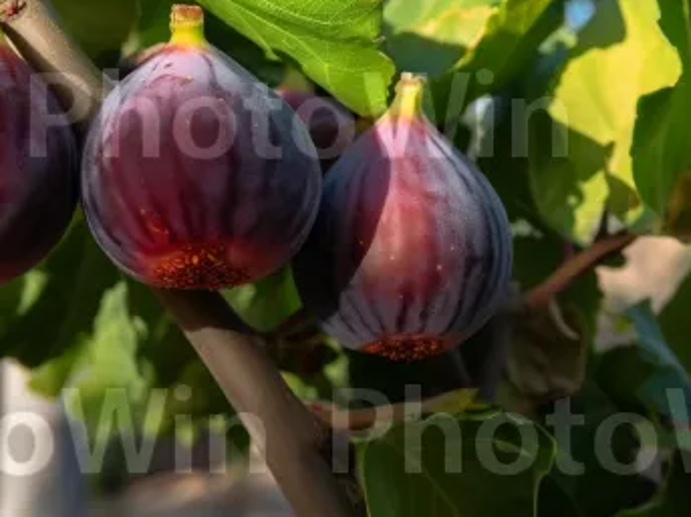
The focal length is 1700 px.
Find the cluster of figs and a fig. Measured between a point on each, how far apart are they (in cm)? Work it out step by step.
Cluster of figs: pixel (182, 188), depth ~ 33.1 cm
Fig: pixel (405, 240), depth ~ 35.7 cm
Offset in the image plane ~ 4.7 cm
Depth offset = 35.7 - 33.1 = 2.6 cm
Straight-line distance = sqrt(offset in the image plane**2 + depth offset**2) = sqrt(4.7**2 + 2.6**2) = 5.4 cm
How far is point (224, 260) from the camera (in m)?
0.339
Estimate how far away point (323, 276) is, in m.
0.365
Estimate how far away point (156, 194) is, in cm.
33.1
